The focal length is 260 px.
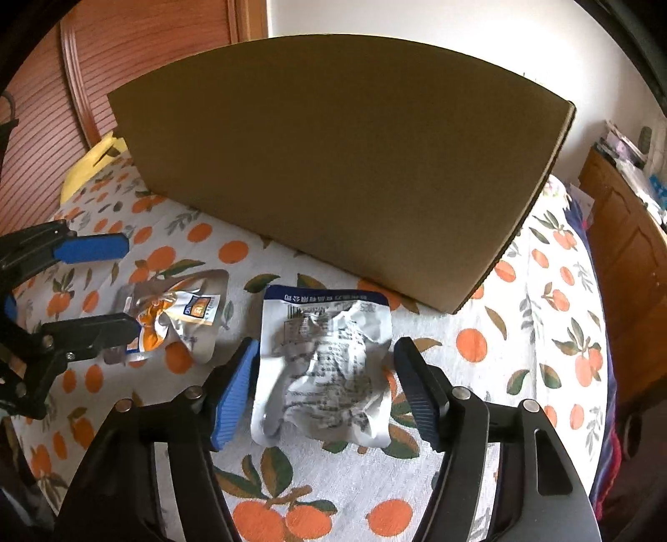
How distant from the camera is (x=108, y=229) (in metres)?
0.184

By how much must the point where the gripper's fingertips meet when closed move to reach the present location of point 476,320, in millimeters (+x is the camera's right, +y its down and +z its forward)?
(87, -11, 1)

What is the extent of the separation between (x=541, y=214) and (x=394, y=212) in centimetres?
22.4

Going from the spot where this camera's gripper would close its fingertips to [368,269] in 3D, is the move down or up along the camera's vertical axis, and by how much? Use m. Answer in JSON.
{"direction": "up", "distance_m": 0.040}

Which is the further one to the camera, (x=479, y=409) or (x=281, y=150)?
(x=281, y=150)

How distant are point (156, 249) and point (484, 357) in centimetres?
23.1

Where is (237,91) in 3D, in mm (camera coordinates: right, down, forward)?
(-37, -77, 82)

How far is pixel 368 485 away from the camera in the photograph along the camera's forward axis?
0.084 metres

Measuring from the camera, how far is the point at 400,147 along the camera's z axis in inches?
2.97

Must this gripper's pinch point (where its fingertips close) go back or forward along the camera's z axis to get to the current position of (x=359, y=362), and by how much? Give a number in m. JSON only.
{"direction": "back", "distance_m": 0.025}

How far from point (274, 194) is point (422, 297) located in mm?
95

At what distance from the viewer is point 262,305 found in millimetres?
138

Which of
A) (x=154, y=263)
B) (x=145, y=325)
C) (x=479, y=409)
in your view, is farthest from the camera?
(x=154, y=263)

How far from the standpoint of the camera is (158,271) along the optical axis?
153mm

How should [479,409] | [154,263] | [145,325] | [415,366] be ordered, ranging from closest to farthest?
[479,409] < [415,366] < [145,325] < [154,263]

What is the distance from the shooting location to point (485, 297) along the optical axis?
13.9 cm

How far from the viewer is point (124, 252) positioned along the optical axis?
13.6cm

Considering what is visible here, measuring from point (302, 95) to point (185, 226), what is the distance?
14.8 centimetres

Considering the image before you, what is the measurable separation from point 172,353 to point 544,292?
0.249 metres

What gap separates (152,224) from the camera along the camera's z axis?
18.3 cm

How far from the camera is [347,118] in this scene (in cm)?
7.6

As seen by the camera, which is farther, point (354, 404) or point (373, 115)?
point (354, 404)

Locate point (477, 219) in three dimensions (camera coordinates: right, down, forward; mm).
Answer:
(55, -21, 80)

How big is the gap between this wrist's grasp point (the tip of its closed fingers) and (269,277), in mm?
54

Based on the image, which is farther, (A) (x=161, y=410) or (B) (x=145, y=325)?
(B) (x=145, y=325)

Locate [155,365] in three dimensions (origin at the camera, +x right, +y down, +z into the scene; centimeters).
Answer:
(-9.5, 5.0, 11.4)
